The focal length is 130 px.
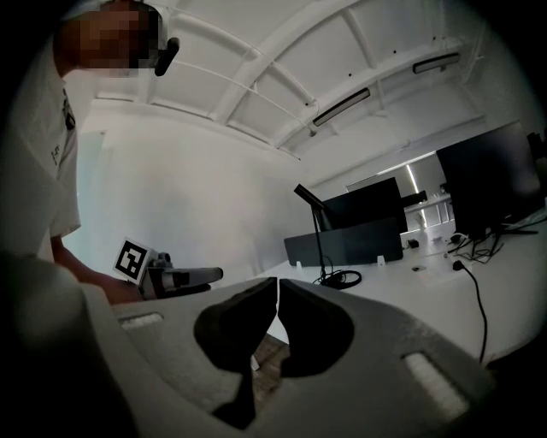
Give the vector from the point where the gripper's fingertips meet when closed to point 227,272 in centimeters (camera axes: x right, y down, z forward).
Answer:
(-60.4, 68.5, 145.7)

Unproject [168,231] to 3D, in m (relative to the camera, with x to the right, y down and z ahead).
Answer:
(-1.220, 0.177, 1.249)

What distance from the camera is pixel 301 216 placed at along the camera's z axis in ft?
9.87

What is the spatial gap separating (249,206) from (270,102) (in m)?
1.76

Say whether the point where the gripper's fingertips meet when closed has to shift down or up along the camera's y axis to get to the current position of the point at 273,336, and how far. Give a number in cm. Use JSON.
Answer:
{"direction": "down", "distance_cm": 34.5}

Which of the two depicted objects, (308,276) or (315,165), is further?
(315,165)

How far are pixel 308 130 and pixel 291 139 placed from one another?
0.56 m

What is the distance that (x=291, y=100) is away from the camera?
2.15m

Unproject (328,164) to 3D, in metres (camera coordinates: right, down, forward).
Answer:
(1.578, -1.499, 3.465)

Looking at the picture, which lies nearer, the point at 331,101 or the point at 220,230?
the point at 220,230

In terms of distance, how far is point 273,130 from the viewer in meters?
2.88

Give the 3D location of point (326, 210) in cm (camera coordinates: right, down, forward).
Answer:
(23.9, -2.4, 56.4)

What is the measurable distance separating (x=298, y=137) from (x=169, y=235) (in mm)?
3685

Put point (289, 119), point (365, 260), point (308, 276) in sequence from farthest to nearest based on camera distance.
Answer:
point (289, 119)
point (308, 276)
point (365, 260)

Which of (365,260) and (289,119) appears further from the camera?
(289,119)

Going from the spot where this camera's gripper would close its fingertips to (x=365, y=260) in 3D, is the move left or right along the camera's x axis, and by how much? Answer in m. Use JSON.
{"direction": "right", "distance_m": 0.544}

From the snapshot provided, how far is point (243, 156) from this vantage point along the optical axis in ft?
7.88

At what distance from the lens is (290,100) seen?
7.012ft

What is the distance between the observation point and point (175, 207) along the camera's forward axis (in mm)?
1377

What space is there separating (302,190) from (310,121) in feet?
9.62

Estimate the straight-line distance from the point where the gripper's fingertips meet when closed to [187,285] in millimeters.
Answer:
195

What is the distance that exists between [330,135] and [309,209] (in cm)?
232.0

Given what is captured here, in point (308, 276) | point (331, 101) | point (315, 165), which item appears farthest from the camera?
point (315, 165)

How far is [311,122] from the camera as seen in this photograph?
2638 millimetres

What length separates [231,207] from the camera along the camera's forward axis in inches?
74.88

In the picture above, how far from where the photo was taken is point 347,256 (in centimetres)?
72.9

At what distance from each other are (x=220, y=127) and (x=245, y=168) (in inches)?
40.72
